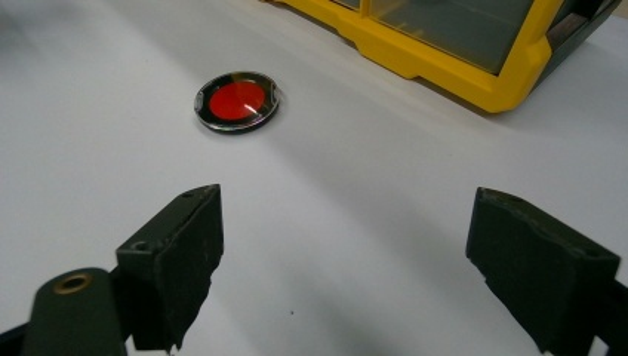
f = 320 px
> Is it the smooth white table at pixel (91, 149) or point (396, 327) that's farther from the camera?
The smooth white table at pixel (91, 149) is further away.
> What's the distance between the smooth white table at pixel (91, 149) and point (465, 92)? In centimeters, please.
Roughly 26.2 centimetres.
> Determine whether point (461, 70) is positioned farther from the camera than point (176, 85). True or false?
False
